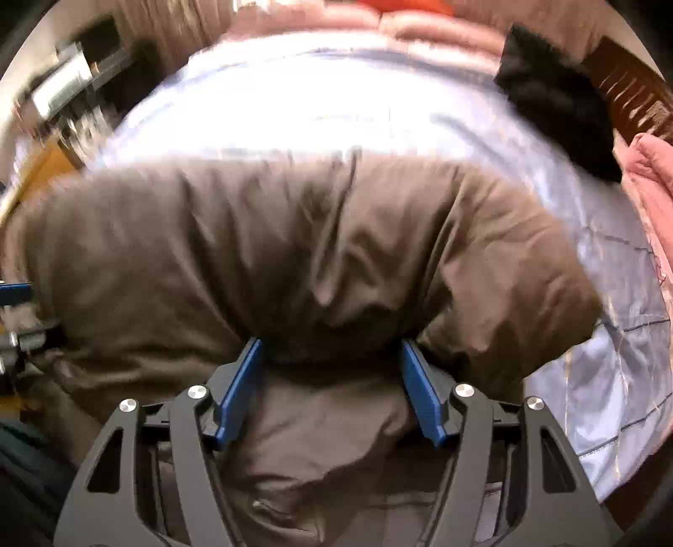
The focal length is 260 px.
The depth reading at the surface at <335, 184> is 12.3 centimetres.
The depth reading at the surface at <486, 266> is 10.8 centimetres.
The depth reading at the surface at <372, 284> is 11.2 centimetres.
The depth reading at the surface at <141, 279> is 11.1 centimetres.
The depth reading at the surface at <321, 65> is 47.3 centimetres.
